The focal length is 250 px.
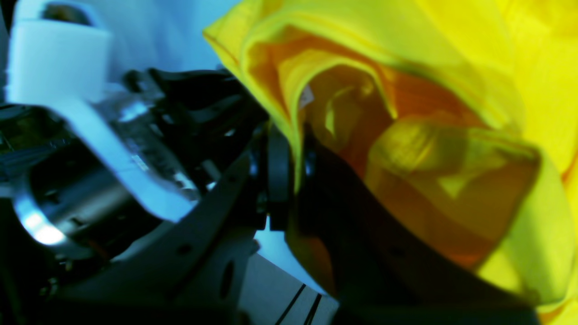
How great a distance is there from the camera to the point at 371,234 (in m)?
0.062

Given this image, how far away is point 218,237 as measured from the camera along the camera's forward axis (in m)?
0.063

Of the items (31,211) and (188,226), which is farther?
(31,211)

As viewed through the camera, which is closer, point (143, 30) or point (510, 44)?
point (510, 44)

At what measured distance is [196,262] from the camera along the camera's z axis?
0.180ft

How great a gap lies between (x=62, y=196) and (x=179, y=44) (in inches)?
6.22

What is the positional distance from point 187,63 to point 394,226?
224 mm

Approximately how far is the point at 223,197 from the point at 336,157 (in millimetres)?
44

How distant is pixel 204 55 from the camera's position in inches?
8.22

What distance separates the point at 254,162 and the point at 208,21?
0.161 metres

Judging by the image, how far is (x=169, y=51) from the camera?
229mm

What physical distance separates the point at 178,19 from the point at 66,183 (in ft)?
0.530

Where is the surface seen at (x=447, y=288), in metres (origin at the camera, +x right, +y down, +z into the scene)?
(0.032, 0.025, 0.049)

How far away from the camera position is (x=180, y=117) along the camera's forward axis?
0.401 feet

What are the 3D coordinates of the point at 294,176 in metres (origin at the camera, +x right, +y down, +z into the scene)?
(0.002, 0.005, 0.094)

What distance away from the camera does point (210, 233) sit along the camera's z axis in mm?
63

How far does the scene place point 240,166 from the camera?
90mm

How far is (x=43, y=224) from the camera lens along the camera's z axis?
116 mm

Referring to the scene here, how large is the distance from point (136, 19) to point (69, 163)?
7.29 inches

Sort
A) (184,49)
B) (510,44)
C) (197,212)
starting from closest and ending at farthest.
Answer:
(197,212) < (510,44) < (184,49)

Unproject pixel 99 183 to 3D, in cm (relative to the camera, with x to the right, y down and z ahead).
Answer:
(-9.5, 1.0, 12.2)

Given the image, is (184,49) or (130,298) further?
(184,49)

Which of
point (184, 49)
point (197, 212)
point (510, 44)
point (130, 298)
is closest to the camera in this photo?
point (130, 298)
